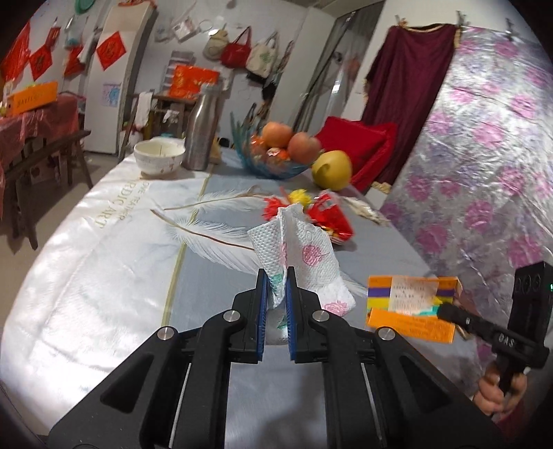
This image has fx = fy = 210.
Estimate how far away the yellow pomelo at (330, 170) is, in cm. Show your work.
Real size ≈ 12.8 cm
Edge pixels: (311, 170), (352, 170)
Apparent size = 352 − 311 = 41 px
Distance from the camera = focal length × real size ÷ apparent size = 210 × 12.8 ÷ 41 = 65.6 cm
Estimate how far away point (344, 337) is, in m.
0.062
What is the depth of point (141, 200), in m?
0.313
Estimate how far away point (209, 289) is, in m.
0.228
